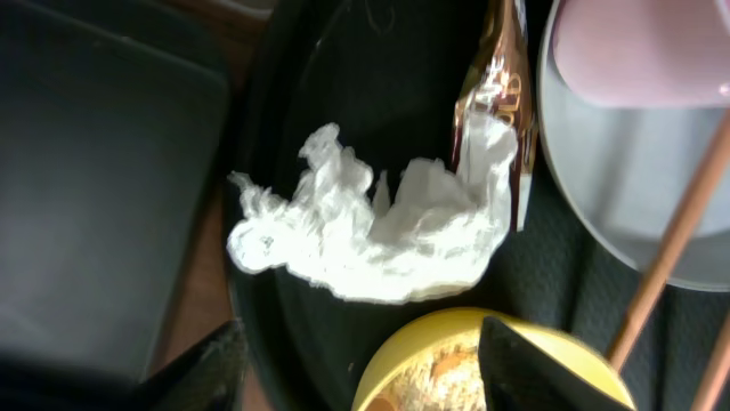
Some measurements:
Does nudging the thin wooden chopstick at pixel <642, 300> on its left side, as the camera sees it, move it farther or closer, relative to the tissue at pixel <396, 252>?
farther

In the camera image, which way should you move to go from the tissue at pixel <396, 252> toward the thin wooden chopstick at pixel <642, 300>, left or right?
right

